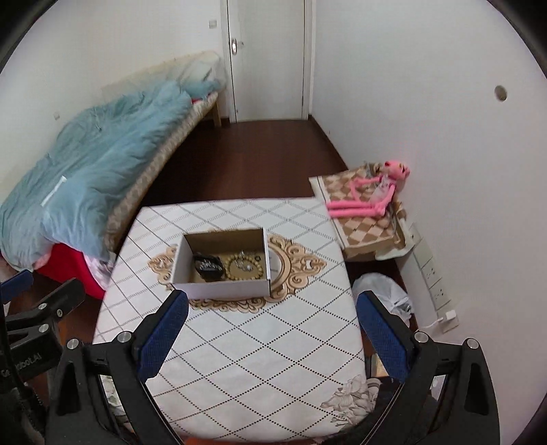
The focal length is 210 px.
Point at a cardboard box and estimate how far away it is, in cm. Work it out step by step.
Pixel: (225, 243)
Edge pixels: (218, 231), (221, 300)
Span in the image = sqrt((221 - 218)^2 + (300 - 231)^2) = 69 px
Real span: about 14.1 cm
Distance from the camera = focal length * real span / span in the image = 210 * 14.1 / 69 = 42.9 cm
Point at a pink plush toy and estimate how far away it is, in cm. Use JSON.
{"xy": [394, 170], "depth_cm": 72.4}
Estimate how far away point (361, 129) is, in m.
1.077
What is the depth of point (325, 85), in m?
1.532
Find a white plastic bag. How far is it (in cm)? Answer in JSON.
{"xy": [396, 300], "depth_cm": 64.5}
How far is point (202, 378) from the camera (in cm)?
29.2
